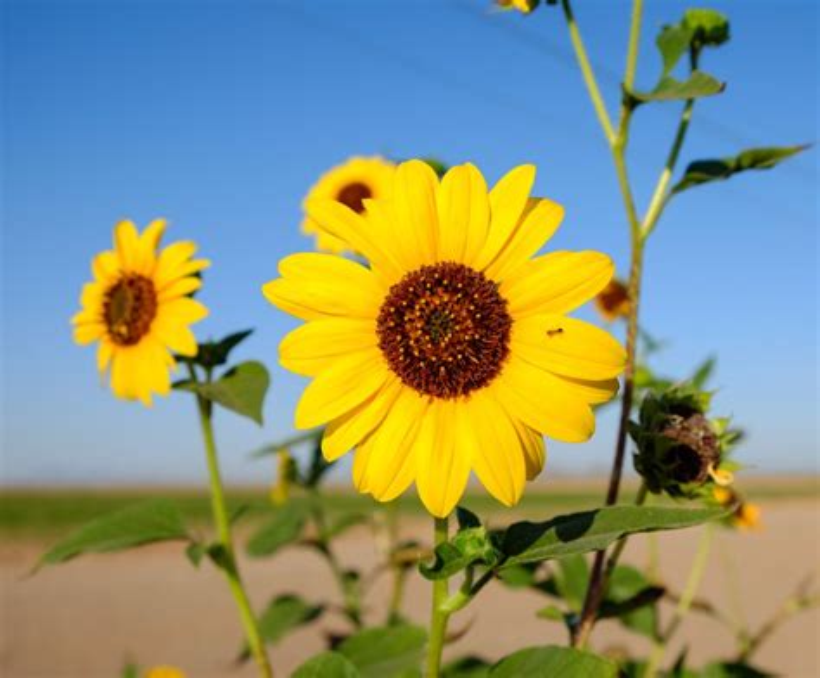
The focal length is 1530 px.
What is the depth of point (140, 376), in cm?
52.9
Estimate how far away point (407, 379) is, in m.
0.384
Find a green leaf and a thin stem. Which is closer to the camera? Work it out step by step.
Green leaf: pixel (594, 530), depth ≈ 36.3 cm
Thin stem: pixel (666, 172), depth ≈ 45.4 cm
Depths: 36.3 < 45.4
Closer to the camera: green leaf
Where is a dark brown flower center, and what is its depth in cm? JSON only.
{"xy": [445, 329], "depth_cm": 39.3}
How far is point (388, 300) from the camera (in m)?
0.387
